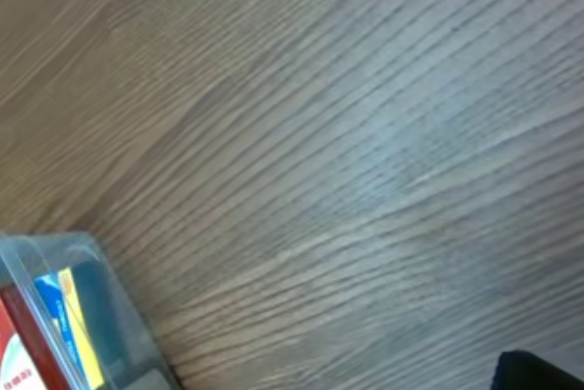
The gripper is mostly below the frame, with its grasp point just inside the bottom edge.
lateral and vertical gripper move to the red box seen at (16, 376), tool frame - left: 13.6cm, down: 21.2cm
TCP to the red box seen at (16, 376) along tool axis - 21.8cm
